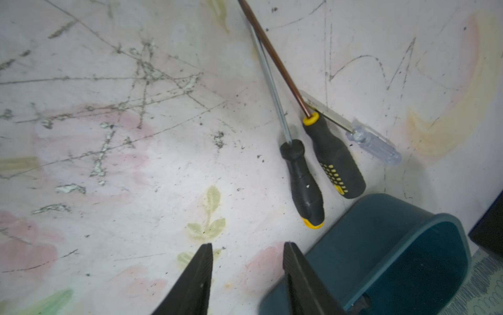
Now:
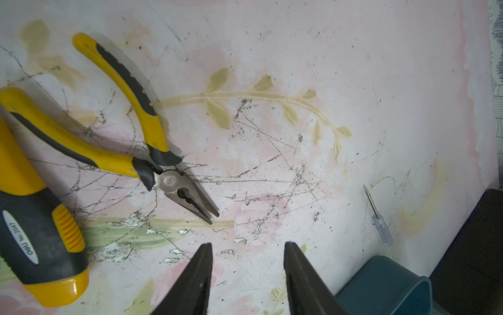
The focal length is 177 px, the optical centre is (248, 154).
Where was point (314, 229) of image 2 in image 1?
[224, 162]
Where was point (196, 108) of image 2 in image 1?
out of view
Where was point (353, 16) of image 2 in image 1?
out of view
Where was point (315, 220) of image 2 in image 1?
[220, 145]
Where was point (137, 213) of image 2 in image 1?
out of view
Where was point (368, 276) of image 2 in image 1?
[349, 224]
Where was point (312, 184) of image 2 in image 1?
[185, 81]
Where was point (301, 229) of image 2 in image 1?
[195, 162]
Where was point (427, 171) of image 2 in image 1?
[456, 39]
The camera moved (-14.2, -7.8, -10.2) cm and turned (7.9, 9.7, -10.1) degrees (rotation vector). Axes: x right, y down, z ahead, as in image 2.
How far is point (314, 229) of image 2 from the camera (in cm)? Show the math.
Same point in image 1: (224, 162)
Lens distortion: small
Without the rotation = (224, 162) rotated by (-7.9, -9.7, 10.1) degrees = (189, 180)
Disparity in x = 189 - 314 = -125 px
Pixels from centre = 189 - 248 = -59 px
Depth = (focal length * move right - pixels from centre * move ahead) / disparity = (177 * (-14.2) - (-59) * (-10.2)) / (-125) = (-2513.4 - 601.8) / (-125) = -3115.2 / (-125) = 24.9 cm
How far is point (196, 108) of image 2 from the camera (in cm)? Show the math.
Same point in image 1: out of view, so can't triangulate
Depth by eye ≈ 15.4 cm
